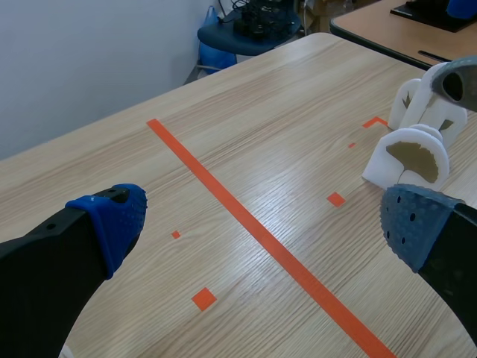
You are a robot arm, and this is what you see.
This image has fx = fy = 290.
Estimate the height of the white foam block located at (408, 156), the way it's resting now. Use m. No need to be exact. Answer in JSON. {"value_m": 0.09}
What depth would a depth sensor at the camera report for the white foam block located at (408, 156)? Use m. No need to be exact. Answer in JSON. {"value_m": 0.37}
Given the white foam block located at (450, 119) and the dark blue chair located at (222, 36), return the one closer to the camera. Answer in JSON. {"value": "white foam block"}
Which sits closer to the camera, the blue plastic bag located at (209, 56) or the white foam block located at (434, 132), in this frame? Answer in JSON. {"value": "white foam block"}
